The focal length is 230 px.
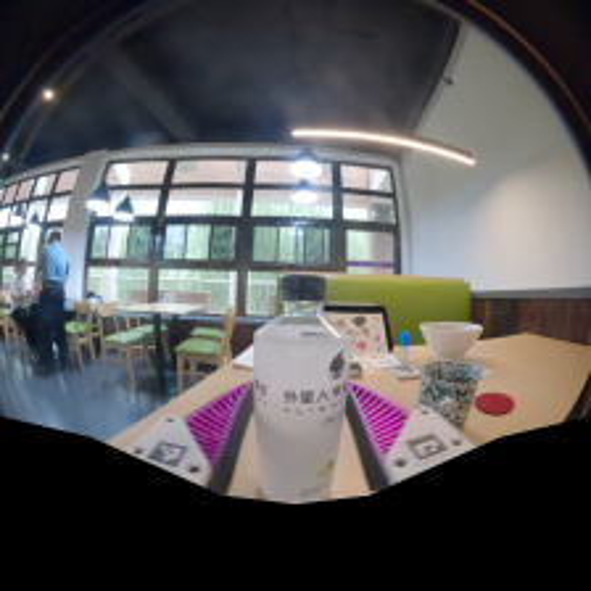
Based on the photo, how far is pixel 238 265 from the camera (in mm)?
3116

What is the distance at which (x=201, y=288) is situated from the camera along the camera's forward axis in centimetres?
307.0

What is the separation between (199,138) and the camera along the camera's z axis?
261.8 cm

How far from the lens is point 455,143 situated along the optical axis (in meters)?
1.423

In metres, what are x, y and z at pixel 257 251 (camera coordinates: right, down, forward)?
(-0.553, -0.588, 3.145)

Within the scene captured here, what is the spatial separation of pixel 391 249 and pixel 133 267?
391.7cm

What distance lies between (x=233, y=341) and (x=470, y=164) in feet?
11.044

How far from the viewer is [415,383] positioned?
403 millimetres

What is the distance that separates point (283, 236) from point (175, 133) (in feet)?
7.600

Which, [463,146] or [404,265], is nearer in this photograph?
[463,146]

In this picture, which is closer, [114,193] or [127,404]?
[127,404]

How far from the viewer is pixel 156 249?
111.10 inches

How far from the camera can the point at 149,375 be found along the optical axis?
206.3cm

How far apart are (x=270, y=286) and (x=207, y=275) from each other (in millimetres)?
917

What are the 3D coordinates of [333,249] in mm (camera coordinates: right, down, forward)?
(518, -633, 3187)

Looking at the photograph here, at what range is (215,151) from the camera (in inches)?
110.36

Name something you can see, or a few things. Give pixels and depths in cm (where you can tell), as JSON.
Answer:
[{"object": "person", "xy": [48, 286]}, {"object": "wooden table", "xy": [542, 383]}, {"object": "white bowl", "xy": [452, 339], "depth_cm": 47.4}, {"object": "laptop", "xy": [362, 328], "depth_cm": 74.5}, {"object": "clear plastic water bottle", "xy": [296, 397]}, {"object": "patterned cup", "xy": [452, 391], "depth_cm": 19.4}]
